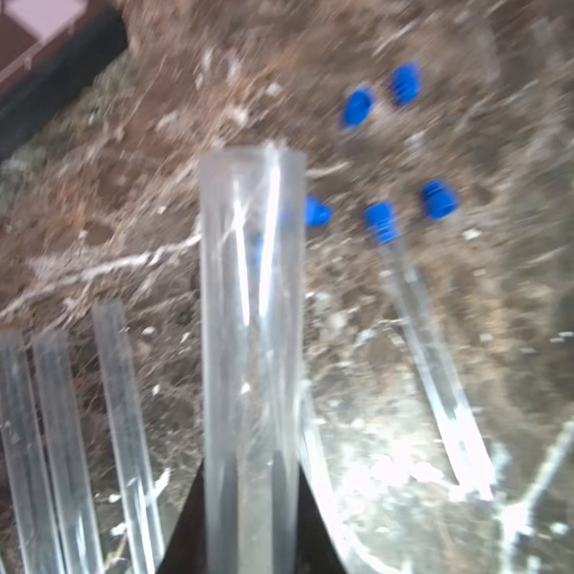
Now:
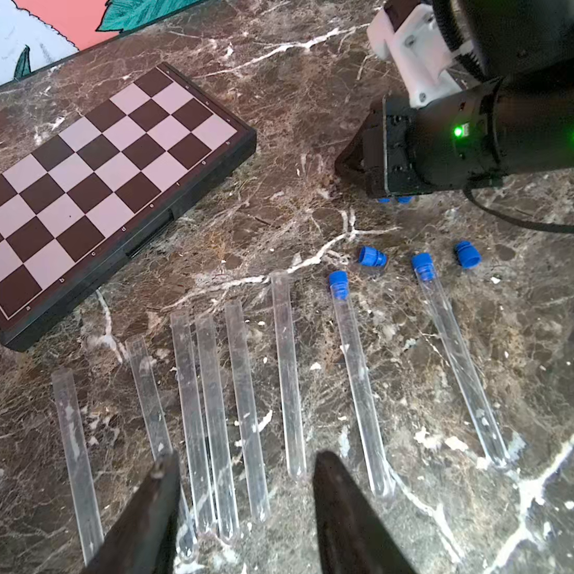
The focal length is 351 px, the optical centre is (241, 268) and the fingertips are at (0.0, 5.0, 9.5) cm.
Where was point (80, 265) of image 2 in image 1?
out of view
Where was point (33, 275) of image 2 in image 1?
out of view
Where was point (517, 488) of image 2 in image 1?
[499, 518]
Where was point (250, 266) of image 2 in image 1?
[128, 239]
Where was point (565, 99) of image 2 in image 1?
out of view
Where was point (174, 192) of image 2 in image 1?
out of view
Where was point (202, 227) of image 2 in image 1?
[45, 177]
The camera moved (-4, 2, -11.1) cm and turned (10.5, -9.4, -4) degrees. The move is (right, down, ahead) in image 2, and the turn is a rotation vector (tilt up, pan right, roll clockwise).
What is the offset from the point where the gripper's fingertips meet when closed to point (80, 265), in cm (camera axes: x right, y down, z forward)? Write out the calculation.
Same point in image 1: out of view, so can't triangulate
Estimated depth ≈ 29.3 cm
Right of the camera = (x - centre x) × depth / focal length = (80 - 241) × 29.3 / 351 = -13.4 cm
Down from the camera = (y - centre y) × depth / focal length = (265 - 268) × 29.3 / 351 = -0.3 cm
Offset = (right, down, depth) - fingertips = (-13.4, -0.3, 29.3) - (0.0, 5.0, 9.5) = (-13.4, -5.3, 19.8) cm
Would the fingertips close on that exact spot? no
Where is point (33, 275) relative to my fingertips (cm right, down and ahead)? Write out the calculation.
Same point in image 1: out of view, so can't triangulate
Estimated depth ≈ 29.0 cm
Right of the camera = (x - centre x) × depth / focal length = (33 - 241) × 29.0 / 351 = -17.2 cm
Down from the camera = (y - centre y) × depth / focal length = (275 - 268) × 29.0 / 351 = 0.6 cm
Offset = (right, down, depth) - fingertips = (-17.2, 0.6, 29.0) - (0.0, 5.0, 9.5) = (-17.2, -4.4, 19.5) cm
Would the fingertips close on that exact spot? no
